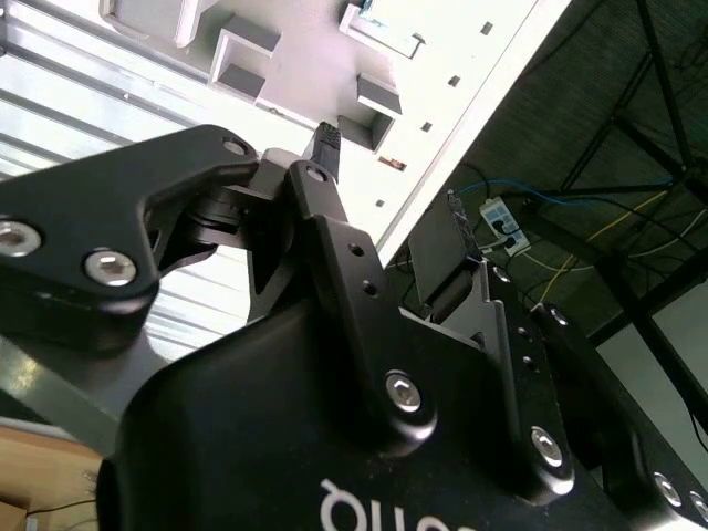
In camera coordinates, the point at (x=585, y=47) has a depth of 1079 millimetres.
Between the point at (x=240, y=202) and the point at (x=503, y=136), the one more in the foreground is the point at (x=240, y=202).
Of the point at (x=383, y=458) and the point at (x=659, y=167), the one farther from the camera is the point at (x=659, y=167).
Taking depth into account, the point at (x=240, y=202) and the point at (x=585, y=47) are 1264 millimetres apart.
